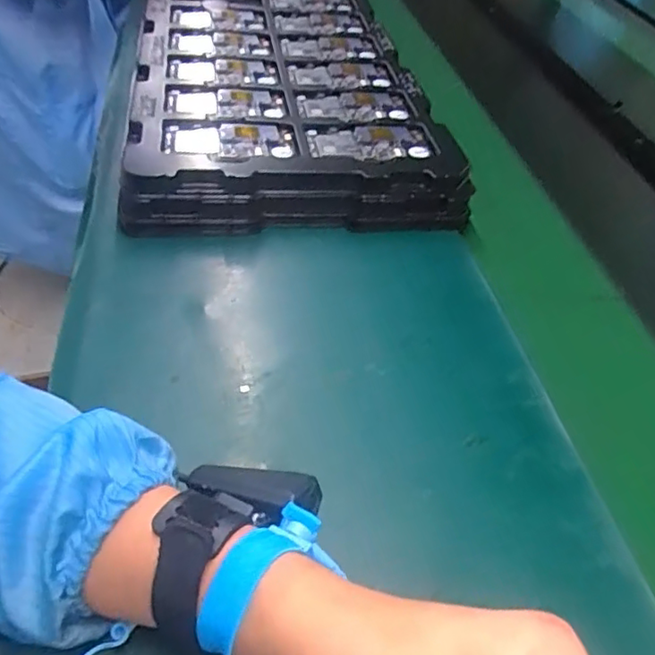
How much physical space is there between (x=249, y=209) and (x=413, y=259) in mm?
156

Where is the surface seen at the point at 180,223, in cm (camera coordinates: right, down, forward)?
(-13.1, -9.3, 51.9)

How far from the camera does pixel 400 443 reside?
0.422m

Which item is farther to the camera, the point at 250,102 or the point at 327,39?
the point at 327,39

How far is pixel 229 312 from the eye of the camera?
1.536ft

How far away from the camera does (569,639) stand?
21.2 cm

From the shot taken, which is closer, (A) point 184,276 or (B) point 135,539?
(B) point 135,539

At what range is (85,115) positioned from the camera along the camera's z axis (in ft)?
3.205

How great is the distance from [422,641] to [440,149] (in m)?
0.496

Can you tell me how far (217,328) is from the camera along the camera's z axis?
454 mm

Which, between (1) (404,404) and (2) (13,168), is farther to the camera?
(2) (13,168)

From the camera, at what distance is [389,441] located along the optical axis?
1.387 feet

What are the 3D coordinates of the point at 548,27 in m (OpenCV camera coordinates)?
(0.596, -0.810, 1.556)

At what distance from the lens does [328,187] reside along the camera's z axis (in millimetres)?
555

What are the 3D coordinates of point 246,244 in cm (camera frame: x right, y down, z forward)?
(-7.3, -7.5, 52.7)

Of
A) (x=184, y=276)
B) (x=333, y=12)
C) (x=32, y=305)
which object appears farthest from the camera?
(x=32, y=305)

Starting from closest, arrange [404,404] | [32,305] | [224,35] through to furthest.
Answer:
[404,404]
[224,35]
[32,305]

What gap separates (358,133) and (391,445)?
0.345 metres

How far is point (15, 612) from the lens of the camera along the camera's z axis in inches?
10.82

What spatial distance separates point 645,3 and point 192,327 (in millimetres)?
2444

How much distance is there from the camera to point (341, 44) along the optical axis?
784 millimetres

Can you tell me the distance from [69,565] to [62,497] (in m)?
0.035

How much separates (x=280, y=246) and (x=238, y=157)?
103mm
